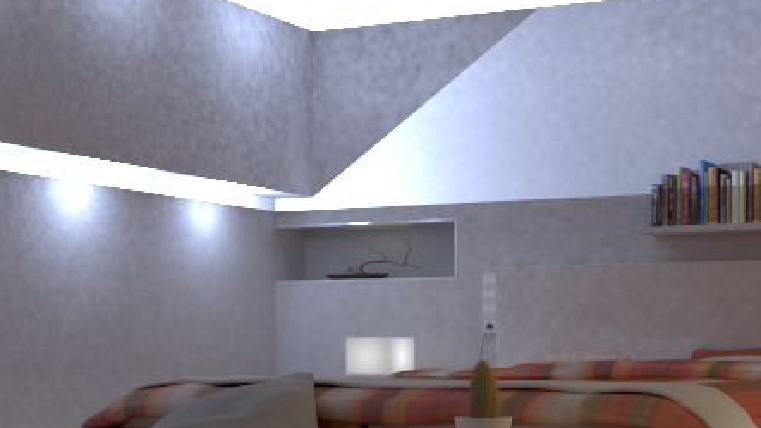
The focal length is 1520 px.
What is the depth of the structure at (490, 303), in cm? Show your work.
Opposite edges: (489, 272), (489, 334)
Actual size: about 29.6 cm
Size in pixels = 334 - 272 = 62 px
Depth = focal length * actual size / size in pixels = 1520 * 29.6 / 62 = 725.7 cm
